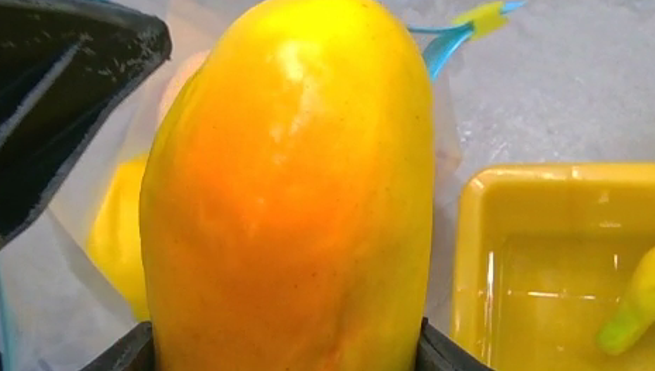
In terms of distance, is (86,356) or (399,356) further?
(86,356)

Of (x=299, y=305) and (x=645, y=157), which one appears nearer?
(x=299, y=305)

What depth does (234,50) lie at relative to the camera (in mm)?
114

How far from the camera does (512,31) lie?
15.37 inches

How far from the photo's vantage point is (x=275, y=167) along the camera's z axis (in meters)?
0.10

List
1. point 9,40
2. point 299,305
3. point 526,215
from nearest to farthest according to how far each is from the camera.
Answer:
point 299,305, point 9,40, point 526,215

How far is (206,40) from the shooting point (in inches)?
18.82

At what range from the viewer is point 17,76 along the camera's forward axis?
0.14m

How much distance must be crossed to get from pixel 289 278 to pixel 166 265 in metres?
0.02

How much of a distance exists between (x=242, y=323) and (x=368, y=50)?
54 mm

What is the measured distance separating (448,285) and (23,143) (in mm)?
252

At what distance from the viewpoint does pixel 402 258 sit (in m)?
0.11

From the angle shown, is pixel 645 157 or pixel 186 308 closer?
pixel 186 308

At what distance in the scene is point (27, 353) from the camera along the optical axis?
1.419ft

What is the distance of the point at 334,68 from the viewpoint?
0.359 feet

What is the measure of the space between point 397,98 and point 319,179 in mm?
23

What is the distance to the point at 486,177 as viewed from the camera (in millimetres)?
295

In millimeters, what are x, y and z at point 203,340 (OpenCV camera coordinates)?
(-22, 28, 107)

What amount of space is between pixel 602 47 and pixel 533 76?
40mm

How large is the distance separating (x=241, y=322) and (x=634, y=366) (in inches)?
10.34

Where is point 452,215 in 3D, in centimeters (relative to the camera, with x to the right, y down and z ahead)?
(7.2, 1.8, 36.0)

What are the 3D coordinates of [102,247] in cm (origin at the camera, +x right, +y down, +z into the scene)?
(-11.0, 3.0, 29.1)

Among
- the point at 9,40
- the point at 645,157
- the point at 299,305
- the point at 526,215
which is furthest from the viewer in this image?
the point at 645,157
